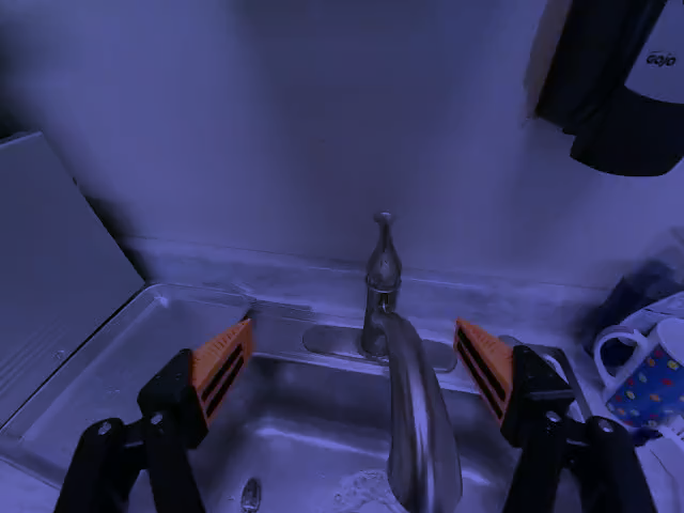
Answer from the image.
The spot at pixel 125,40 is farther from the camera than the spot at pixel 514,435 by 183 millimeters.
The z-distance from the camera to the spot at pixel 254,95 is 317 millimeters.
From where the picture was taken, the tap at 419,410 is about 180 millimeters away.
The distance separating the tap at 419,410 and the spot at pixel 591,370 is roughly 398 millimeters.
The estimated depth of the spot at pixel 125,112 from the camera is 359 millimeters.
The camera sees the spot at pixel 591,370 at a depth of 395 millimeters.
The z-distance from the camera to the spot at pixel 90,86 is 341 millimeters.
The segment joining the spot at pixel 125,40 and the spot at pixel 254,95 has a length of 169 millimeters.
